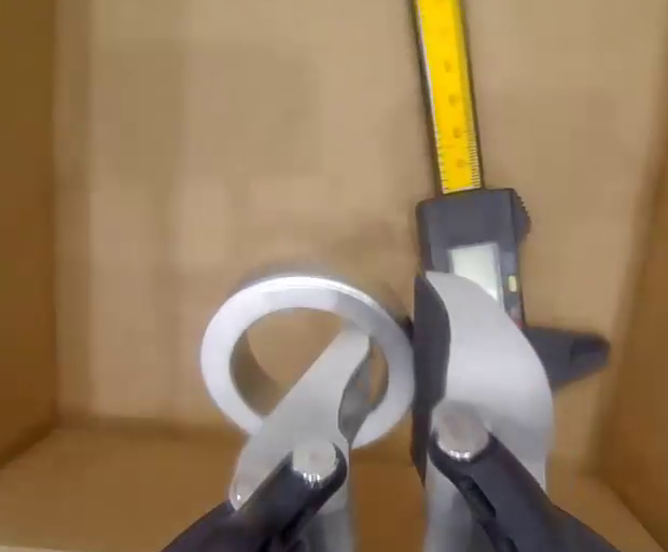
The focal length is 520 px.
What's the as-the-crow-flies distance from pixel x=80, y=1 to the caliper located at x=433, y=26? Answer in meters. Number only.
0.11

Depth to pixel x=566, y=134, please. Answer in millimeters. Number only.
169

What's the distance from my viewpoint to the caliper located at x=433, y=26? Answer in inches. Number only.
6

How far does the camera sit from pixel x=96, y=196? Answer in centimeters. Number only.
18

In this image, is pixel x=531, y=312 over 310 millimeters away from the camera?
No.

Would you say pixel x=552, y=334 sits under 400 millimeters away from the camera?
Yes.

